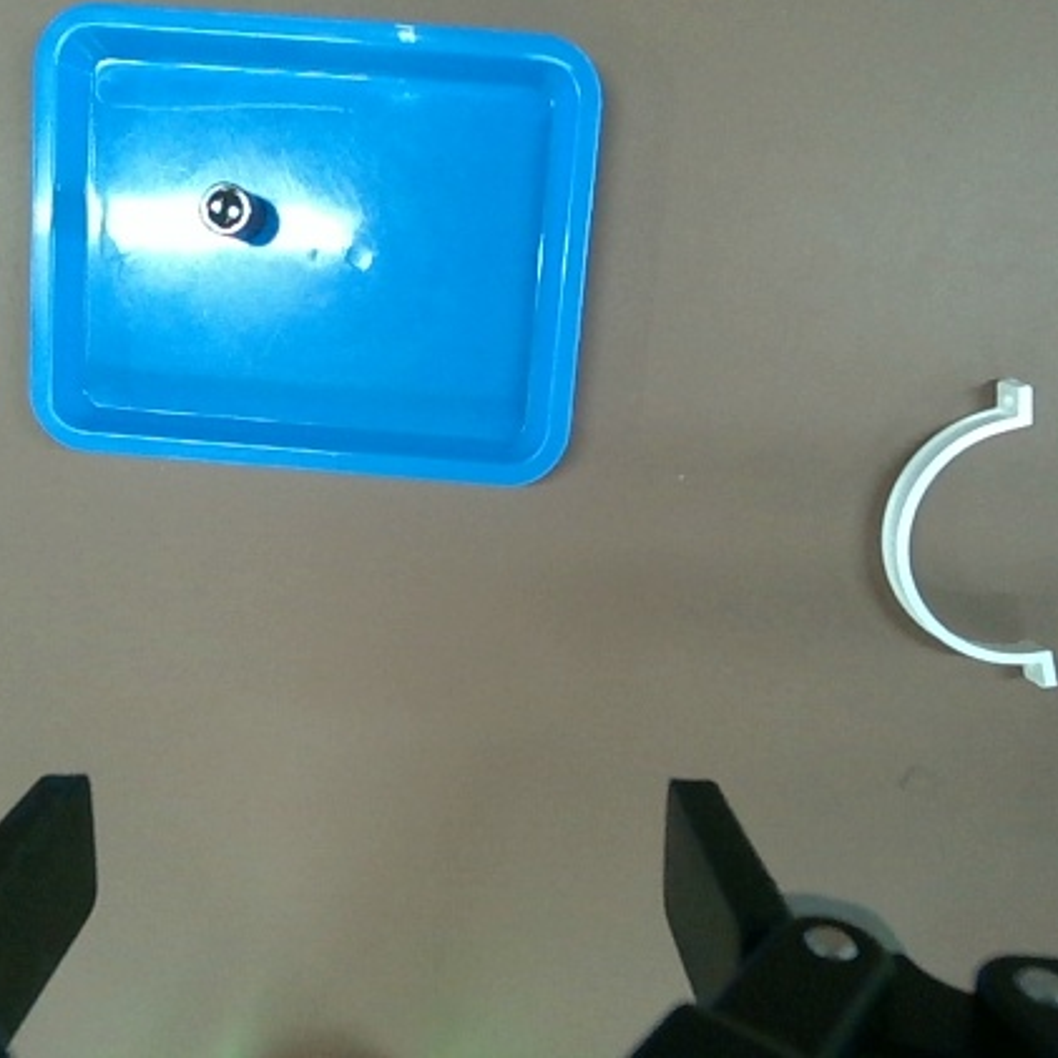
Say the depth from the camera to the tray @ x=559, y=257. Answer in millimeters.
585 mm
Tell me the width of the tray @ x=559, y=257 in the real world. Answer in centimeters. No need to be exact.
33 cm
